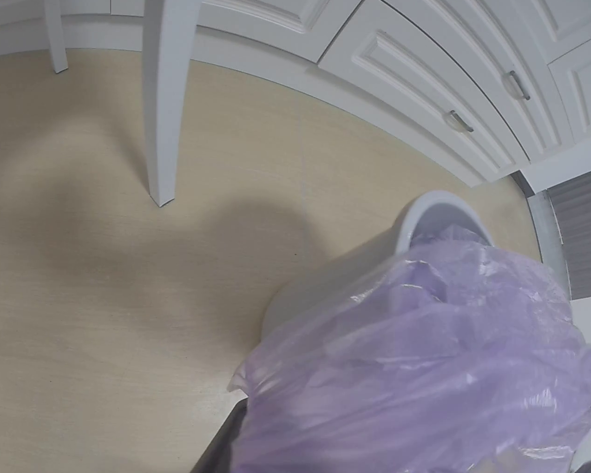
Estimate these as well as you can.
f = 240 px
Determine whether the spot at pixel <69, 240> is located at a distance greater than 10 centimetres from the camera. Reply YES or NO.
YES
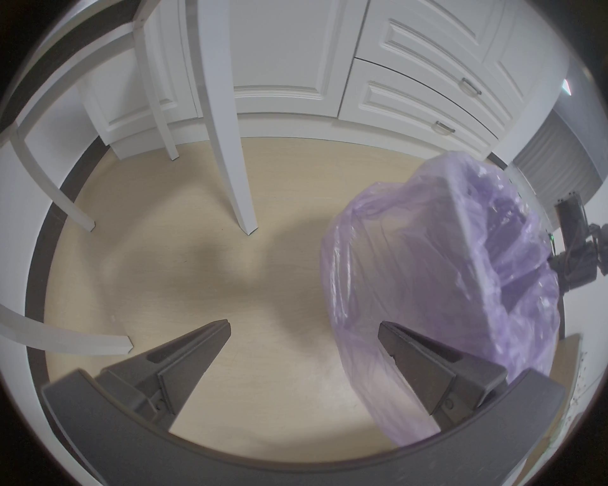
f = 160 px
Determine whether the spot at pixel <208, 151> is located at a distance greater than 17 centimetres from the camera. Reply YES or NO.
YES
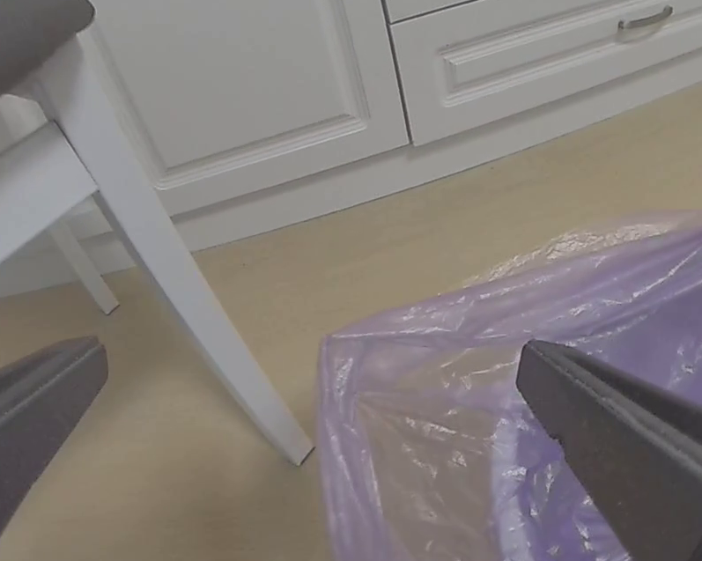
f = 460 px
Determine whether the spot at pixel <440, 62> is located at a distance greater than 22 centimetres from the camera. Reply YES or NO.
YES
